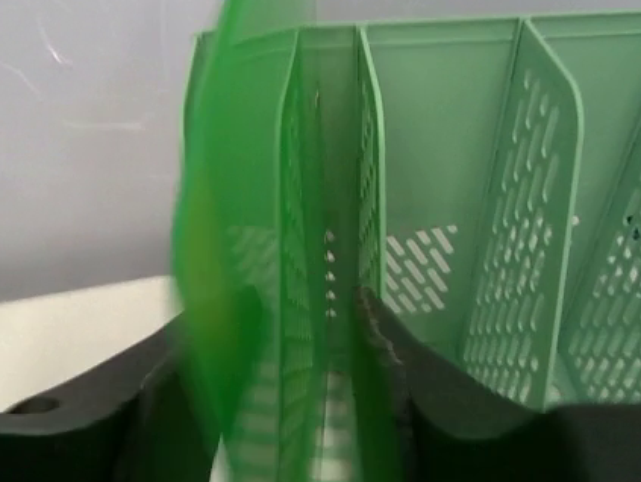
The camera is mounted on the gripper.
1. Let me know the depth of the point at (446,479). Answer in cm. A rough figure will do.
about 7 cm
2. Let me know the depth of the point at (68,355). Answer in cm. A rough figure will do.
about 48 cm
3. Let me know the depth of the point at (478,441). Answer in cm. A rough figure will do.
about 5 cm
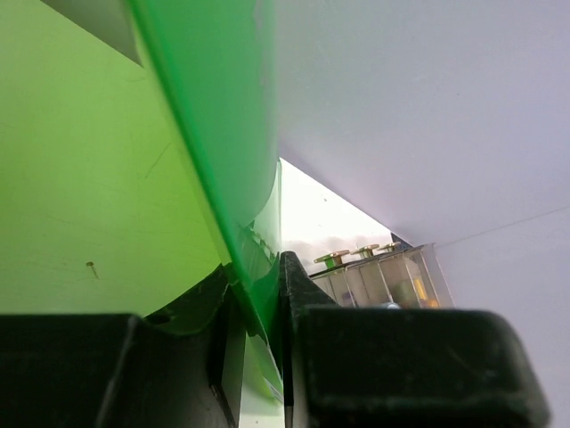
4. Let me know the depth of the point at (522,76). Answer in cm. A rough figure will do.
about 33 cm
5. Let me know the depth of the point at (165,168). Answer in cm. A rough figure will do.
about 26 cm
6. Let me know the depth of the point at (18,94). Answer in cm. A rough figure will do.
about 19 cm
